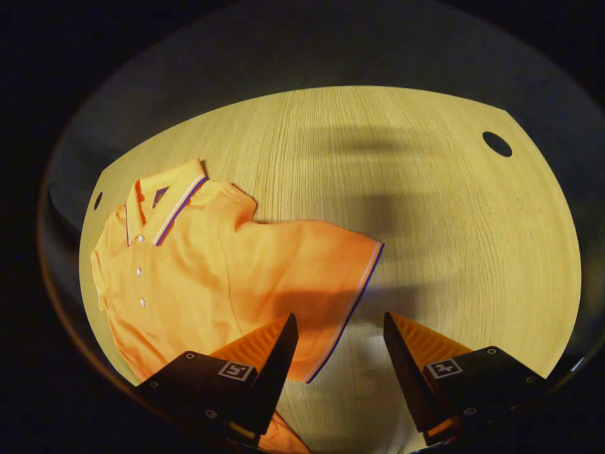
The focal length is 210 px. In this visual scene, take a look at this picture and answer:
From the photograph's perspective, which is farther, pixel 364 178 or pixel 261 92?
pixel 261 92

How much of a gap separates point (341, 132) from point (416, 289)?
184 mm

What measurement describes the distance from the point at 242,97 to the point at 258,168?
0.202 meters

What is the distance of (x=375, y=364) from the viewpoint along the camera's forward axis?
11.4 centimetres

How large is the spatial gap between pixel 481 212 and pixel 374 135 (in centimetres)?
13.7

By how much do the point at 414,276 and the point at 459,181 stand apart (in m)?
0.112

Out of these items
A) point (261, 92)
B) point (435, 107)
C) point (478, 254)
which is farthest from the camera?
point (261, 92)

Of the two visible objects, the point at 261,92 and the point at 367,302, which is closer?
the point at 367,302

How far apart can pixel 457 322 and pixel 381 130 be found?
0.219 metres

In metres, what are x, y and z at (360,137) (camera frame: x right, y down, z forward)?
(0.056, -0.104, 0.181)

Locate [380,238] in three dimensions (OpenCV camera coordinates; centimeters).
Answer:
(5.9, 1.0, 14.5)

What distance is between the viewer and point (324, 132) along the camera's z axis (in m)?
0.193

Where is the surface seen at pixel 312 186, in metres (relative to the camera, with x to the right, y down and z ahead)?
(0.008, -0.040, 0.171)

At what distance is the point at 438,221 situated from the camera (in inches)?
5.36

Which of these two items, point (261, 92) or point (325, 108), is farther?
point (261, 92)

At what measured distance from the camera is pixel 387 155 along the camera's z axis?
0.168m

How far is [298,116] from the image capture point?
0.212m

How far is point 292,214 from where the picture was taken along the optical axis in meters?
0.167

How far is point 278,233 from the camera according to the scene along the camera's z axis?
0.534ft

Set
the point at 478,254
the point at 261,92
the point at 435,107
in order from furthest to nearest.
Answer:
the point at 261,92, the point at 435,107, the point at 478,254

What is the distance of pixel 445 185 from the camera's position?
145 millimetres

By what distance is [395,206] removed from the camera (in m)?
0.150

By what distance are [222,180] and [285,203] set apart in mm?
85
